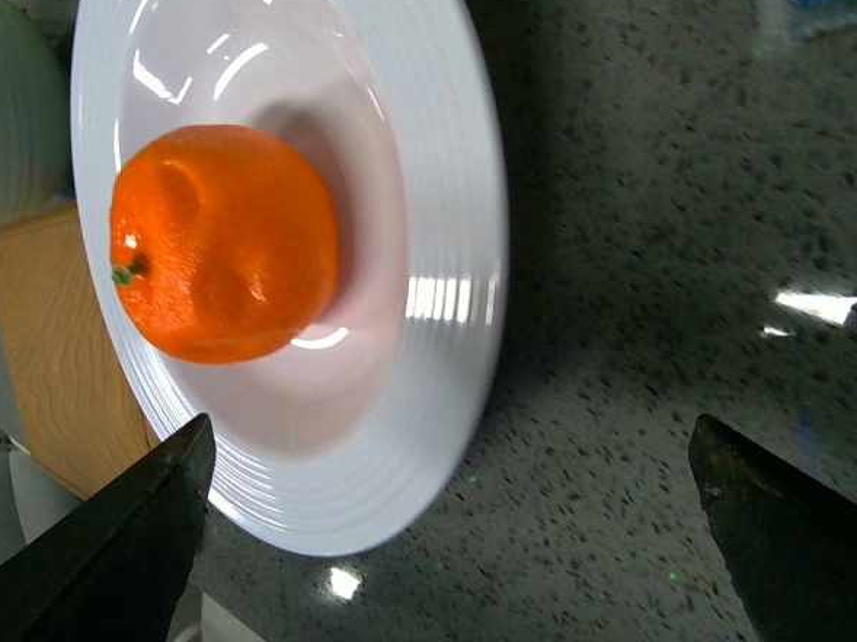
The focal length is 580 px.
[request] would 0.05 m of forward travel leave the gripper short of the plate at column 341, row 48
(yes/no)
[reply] yes
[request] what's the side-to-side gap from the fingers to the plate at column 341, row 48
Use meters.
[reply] left 0.023 m
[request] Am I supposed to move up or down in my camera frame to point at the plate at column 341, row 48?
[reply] up
